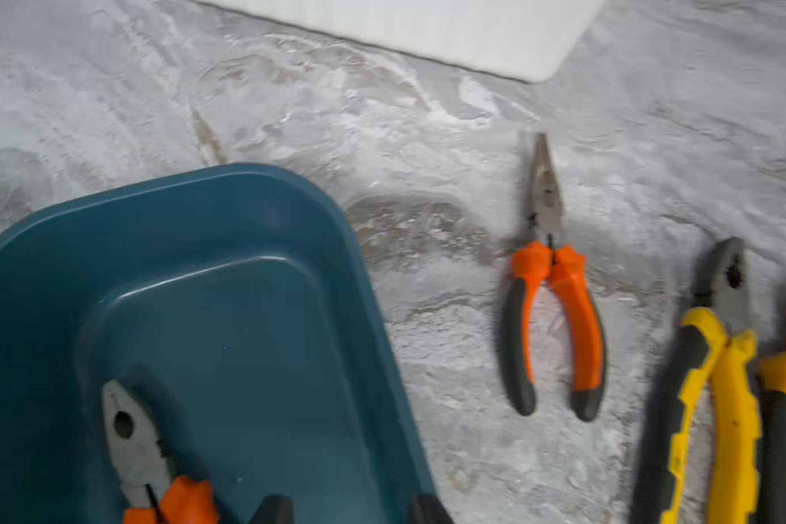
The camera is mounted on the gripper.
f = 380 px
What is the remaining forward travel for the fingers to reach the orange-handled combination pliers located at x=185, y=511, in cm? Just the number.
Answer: 5.4
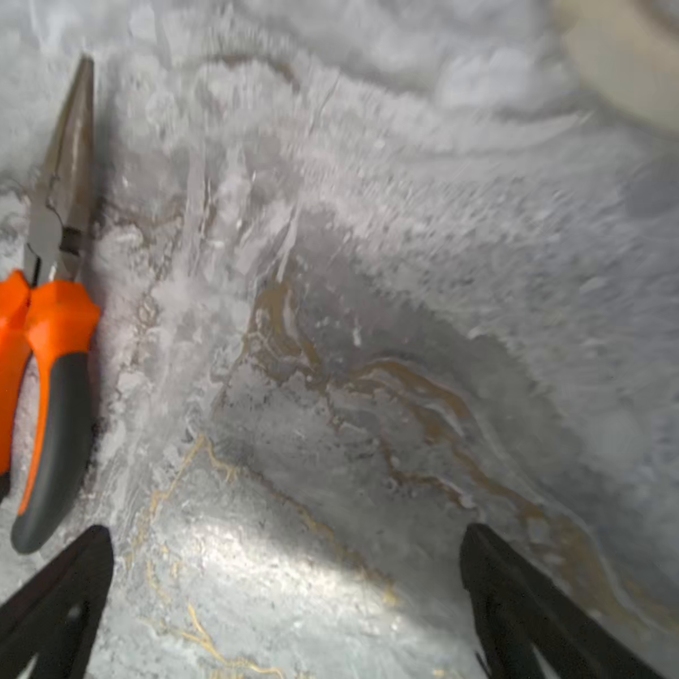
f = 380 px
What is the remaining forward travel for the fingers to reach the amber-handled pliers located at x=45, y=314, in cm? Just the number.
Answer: 5.4
